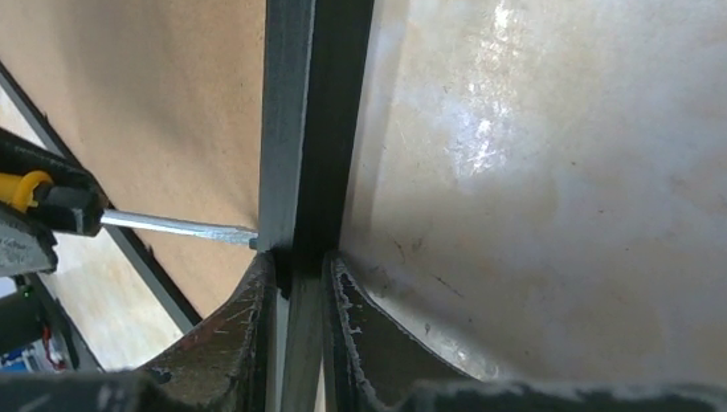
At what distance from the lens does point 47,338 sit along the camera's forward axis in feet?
2.068

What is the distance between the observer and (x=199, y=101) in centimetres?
16.9

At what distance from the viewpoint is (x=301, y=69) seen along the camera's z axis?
0.385ft

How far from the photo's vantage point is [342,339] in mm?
90

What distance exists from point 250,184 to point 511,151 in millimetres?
85

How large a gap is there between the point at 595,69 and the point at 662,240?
0.087 feet

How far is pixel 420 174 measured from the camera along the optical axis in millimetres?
117

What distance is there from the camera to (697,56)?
0.241ft

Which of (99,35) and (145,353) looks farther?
(145,353)

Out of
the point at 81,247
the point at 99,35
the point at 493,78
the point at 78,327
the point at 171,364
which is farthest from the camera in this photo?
the point at 78,327

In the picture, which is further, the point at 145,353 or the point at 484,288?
the point at 145,353

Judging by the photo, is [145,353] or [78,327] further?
[78,327]

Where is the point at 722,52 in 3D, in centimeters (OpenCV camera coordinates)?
(4.3, -1.9, 7.1)

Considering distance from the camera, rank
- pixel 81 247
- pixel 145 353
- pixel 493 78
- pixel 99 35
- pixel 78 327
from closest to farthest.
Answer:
pixel 493 78 → pixel 99 35 → pixel 145 353 → pixel 81 247 → pixel 78 327

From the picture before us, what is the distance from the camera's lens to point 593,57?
0.272 ft

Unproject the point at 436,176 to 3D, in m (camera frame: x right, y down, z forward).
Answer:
(0.014, -0.006, 0.114)

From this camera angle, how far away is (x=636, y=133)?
3.25 inches

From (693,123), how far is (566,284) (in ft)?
0.115

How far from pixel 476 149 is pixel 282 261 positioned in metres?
0.062

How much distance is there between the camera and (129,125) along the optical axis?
0.722 feet

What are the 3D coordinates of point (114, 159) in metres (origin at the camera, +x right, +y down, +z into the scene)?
(-0.111, -0.021, 0.248)
